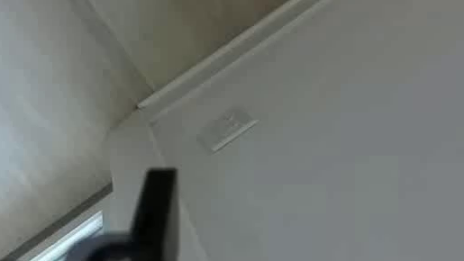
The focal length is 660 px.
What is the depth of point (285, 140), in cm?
77.5
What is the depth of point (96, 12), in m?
1.31
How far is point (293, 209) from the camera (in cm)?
60.1
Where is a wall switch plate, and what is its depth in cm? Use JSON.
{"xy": [235, 122], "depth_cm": 94.4}
